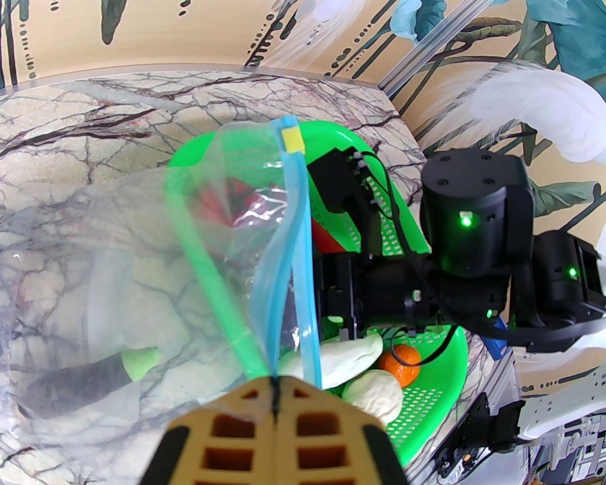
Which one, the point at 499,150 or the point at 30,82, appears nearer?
the point at 30,82

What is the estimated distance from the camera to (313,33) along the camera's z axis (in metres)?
0.489

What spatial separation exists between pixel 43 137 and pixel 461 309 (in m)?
0.444

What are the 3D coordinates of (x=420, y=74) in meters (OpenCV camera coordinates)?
(0.367, -0.405, 0.661)

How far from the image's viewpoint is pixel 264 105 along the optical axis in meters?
0.468

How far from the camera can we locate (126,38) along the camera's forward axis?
1.139 feet

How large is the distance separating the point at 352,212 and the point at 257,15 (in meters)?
0.377

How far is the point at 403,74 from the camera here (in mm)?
680

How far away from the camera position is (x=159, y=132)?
36.2 centimetres

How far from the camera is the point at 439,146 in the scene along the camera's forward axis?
679 mm

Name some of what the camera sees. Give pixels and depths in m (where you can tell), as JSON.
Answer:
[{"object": "dark vegetable", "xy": [80, 382], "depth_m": 0.219}, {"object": "light-blue zipper", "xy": [295, 247]}, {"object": "clear zip-top bag", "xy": [142, 264]}]

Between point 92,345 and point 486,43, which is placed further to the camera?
point 486,43

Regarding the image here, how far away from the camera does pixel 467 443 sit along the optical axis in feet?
1.199

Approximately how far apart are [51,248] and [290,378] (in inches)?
11.13

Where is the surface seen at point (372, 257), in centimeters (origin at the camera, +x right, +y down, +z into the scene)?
(7.1, 1.8, 22.5)

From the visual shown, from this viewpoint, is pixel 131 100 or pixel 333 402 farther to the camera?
pixel 131 100

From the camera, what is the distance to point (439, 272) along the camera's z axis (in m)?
0.185

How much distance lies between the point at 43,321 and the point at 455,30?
2.982ft
